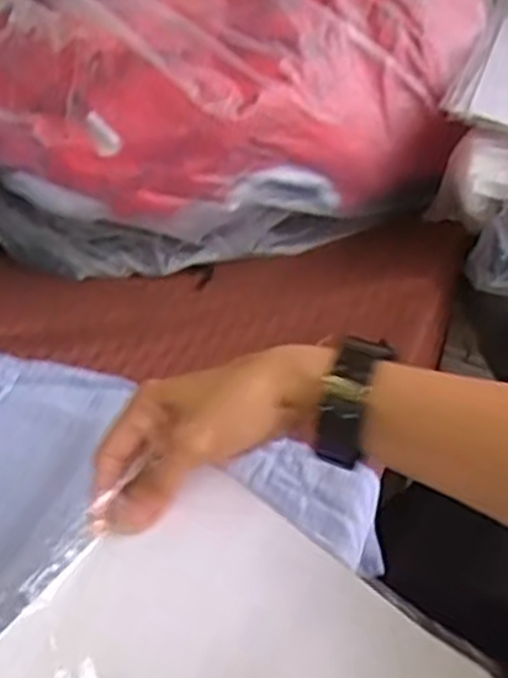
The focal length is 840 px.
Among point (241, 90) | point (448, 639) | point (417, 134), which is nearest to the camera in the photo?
point (448, 639)

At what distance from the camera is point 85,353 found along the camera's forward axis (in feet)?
2.415

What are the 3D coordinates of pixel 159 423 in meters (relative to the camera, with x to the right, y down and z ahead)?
(-0.053, 0.048, 0.470)

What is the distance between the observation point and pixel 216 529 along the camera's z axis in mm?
454

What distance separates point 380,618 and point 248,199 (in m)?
0.395

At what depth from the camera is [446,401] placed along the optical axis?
435 mm

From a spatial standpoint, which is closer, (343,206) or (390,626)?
(390,626)

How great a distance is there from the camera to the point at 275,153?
70.5 cm

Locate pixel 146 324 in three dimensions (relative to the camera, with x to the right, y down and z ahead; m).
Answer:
(-0.097, -0.012, 0.749)

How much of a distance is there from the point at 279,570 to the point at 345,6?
507 mm

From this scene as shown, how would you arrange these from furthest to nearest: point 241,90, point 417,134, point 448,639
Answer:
point 417,134, point 241,90, point 448,639

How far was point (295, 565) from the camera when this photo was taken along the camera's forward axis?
0.449m

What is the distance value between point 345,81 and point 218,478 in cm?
40.7

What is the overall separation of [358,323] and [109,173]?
24.8 centimetres

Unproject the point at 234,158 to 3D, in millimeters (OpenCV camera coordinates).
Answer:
(-16, -147, 687)

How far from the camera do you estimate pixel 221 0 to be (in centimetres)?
72.3

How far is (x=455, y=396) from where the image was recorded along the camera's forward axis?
1.432 feet

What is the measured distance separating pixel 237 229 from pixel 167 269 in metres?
0.076

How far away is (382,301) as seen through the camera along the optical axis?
74.5 cm

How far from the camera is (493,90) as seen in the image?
2.496ft

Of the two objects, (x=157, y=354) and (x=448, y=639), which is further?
(x=157, y=354)

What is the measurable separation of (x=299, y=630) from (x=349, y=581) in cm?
3.8

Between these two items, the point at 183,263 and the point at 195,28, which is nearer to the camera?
the point at 195,28
